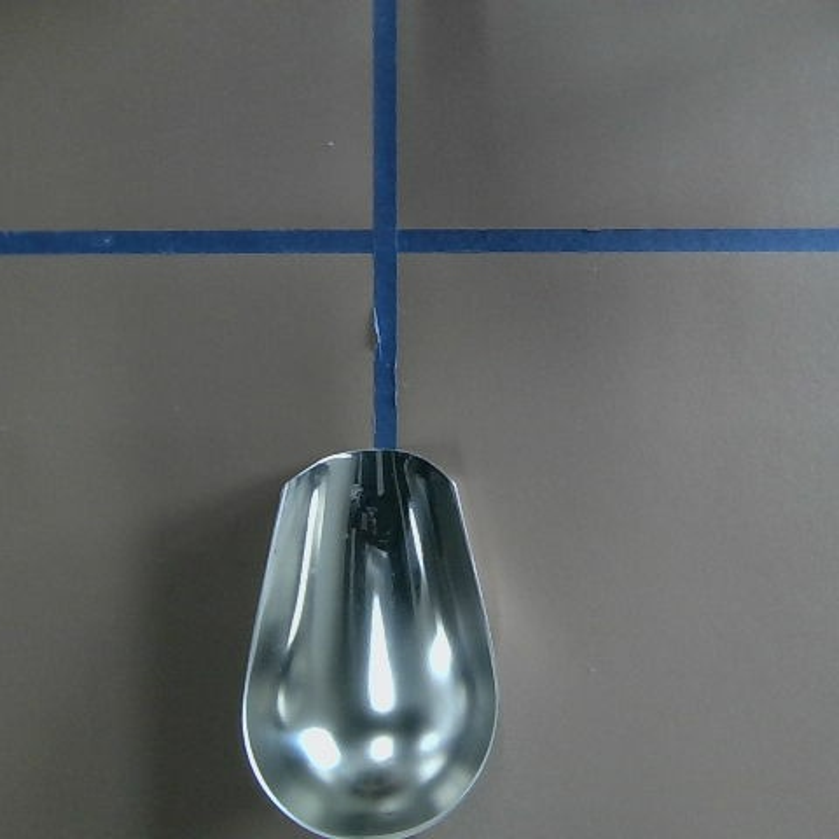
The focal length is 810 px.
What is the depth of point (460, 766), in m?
0.315
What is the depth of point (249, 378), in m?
0.347
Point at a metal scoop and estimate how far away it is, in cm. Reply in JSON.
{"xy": [369, 691], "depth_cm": 32.4}
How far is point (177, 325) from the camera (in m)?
0.346
